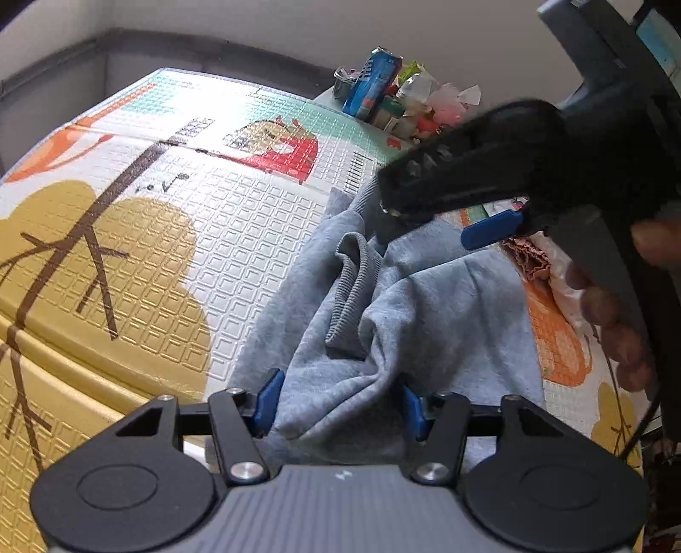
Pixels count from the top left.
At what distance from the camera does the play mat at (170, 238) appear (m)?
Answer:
0.253 m
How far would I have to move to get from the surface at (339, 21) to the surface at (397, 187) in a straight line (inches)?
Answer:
51.6 in
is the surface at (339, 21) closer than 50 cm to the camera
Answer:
No
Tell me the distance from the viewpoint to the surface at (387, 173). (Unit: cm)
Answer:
13.6 cm
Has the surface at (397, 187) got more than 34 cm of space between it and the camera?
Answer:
No
